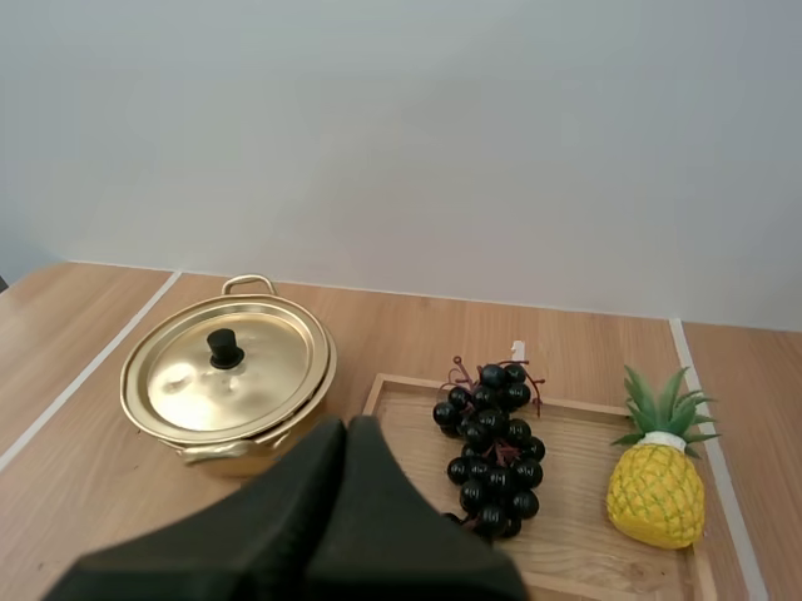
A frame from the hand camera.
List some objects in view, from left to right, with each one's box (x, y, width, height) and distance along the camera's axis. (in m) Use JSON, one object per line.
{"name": "gold metal pot", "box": [120, 275, 217, 202], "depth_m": 0.388}
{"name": "wooden tray", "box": [363, 374, 354, 227], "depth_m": 0.339}
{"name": "black grape bunch", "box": [432, 357, 113, 184], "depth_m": 0.340}
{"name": "yellow toy pineapple", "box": [607, 367, 111, 183], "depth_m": 0.309}

